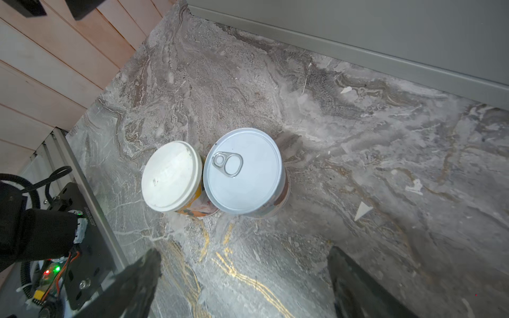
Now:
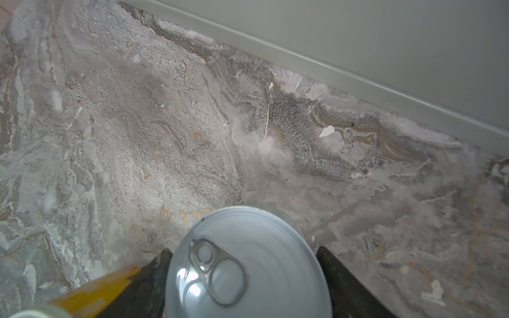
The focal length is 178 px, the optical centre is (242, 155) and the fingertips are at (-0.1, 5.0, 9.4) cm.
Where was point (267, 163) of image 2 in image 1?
[302, 109]
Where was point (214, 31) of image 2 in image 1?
[274, 33]
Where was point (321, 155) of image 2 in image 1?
[340, 104]
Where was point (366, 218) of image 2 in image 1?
[368, 140]
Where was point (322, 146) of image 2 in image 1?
[342, 98]
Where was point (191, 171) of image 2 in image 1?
[250, 114]
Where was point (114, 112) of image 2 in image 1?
[205, 82]
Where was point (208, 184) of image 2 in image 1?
[260, 121]
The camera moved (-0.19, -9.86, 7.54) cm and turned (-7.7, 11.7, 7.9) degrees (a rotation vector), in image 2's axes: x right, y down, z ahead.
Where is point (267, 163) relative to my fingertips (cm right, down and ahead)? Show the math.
Match in image 1: (302, 109)
Lens distortion: small
With the camera's turn undone = (302, 109) rotated by (7.7, -11.7, -7.9) degrees = (257, 80)
Shift in y = 80 − 163 = -83 px
Pixels from centre = 80 − 155 = -75 px
Depth = (focal length × move down − pixels from centre × move ahead) ÷ shift = (178 × (-9.86) − (-75) × 7.54) ÷ (-83) = (-1755.08 − (-565.5)) ÷ (-83) = -1189.58 ÷ (-83) = 14.3 cm
Right of the camera = (x − centre x) × depth ÷ focal length = (267 − 242) × 14.3 ÷ 178 = 2.0 cm
Down from the camera = (y − centre y) × depth ÷ focal length = (163 − 155) × 14.3 ÷ 178 = 0.6 cm
From the fingertips = (right, down, depth) − fingertips = (2.0, 0.6, 14.3) − (-0.1, 5.0, 9.4) = (2.1, -4.4, 4.9) cm
Between the fingers? no
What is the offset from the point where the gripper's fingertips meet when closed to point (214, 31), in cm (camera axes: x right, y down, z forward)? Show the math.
Match in image 1: (274, 33)
Lens distortion: small, but non-square pixels can throw off triangulation
Estimated depth ≈ 17.5 cm
Right of the camera ≈ -2.7 cm
Down from the camera ≈ -11.5 cm
From the fingertips = (right, down, depth) − fingertips = (-2.7, -11.5, 17.5) − (-0.1, 5.0, 9.4) = (-2.6, -16.5, 8.1) cm
Between the fingers? no
